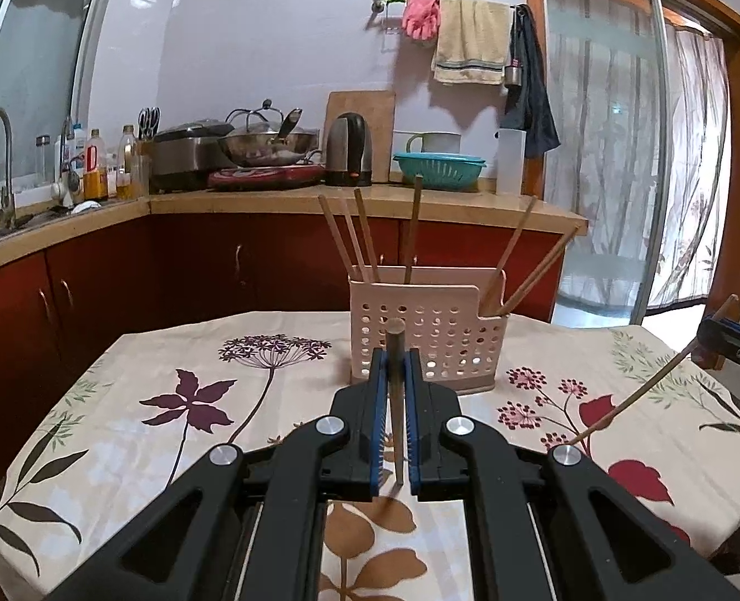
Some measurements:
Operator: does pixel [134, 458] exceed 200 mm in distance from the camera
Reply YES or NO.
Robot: YES
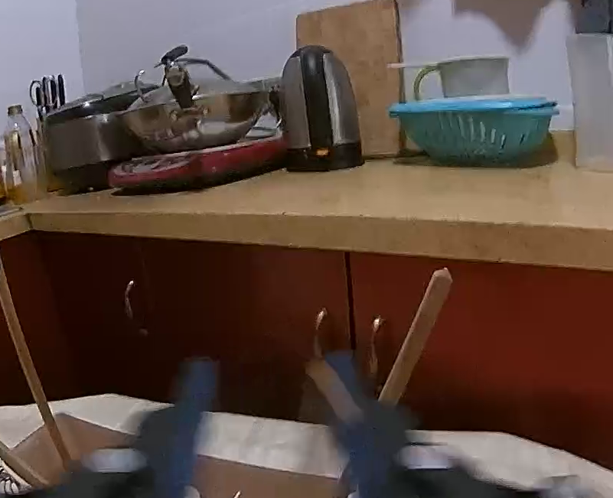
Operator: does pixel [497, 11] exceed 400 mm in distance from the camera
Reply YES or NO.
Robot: YES
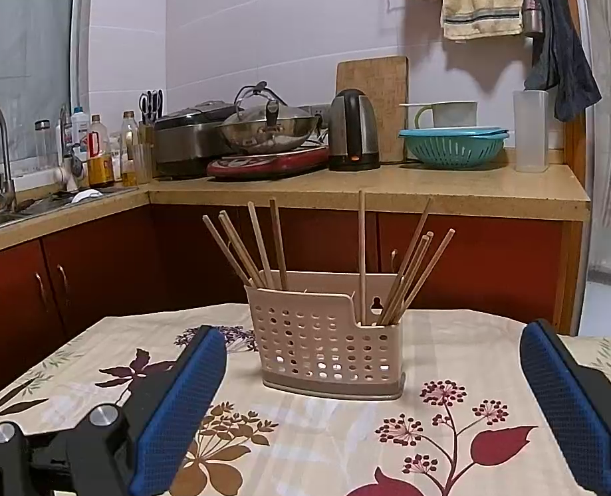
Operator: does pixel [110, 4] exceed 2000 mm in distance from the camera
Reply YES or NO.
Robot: NO
